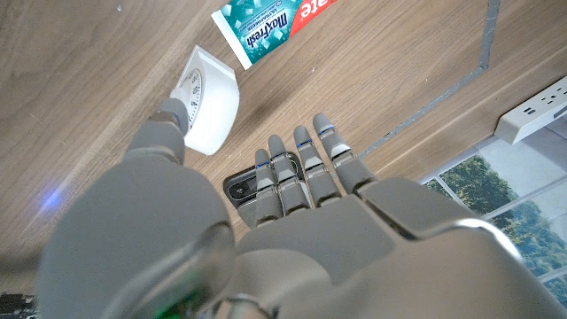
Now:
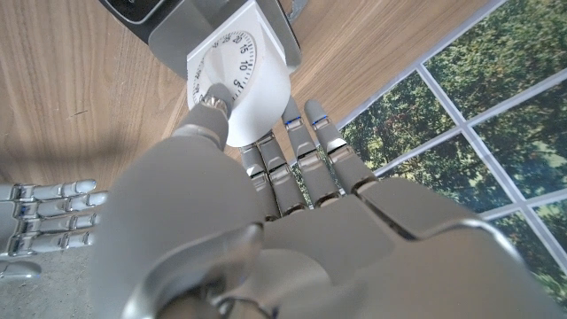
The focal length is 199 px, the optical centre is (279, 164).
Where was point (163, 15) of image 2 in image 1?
[253, 198]
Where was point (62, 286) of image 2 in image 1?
out of view
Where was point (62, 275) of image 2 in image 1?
out of view
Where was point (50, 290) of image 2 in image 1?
out of view
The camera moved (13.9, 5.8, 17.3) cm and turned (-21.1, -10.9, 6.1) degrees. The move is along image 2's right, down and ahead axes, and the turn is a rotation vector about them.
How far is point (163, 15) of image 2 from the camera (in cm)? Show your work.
In image 1: (253, 198)
Lens distortion: small, but non-square pixels can throw off triangulation
Estimated depth: about 19.9 cm
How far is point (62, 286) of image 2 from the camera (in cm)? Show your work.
In image 1: out of view, so can't triangulate
Estimated depth: about 59.2 cm
